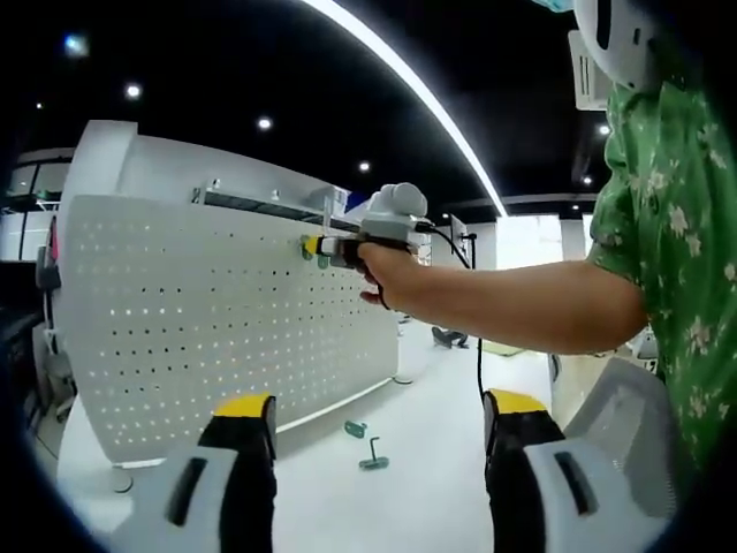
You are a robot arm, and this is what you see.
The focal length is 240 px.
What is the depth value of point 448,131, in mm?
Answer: 2108 millimetres.
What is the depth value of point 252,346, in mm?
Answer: 328 millimetres.
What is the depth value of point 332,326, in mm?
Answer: 464 millimetres.
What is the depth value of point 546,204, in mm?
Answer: 4287 millimetres.
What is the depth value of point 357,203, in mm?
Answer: 4233 millimetres.
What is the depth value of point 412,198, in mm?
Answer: 280 millimetres.
